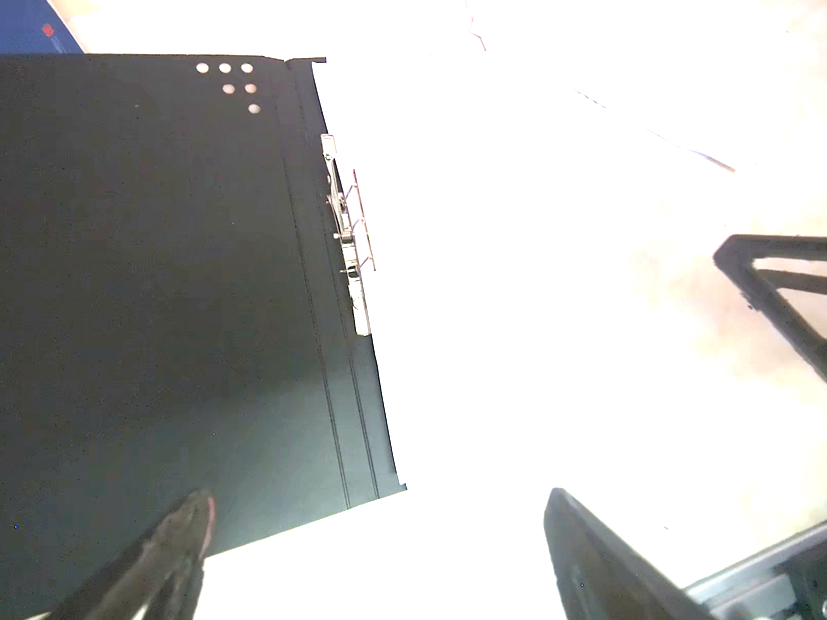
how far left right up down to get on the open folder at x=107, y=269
16.2 centimeters left / 1.3 centimeters up
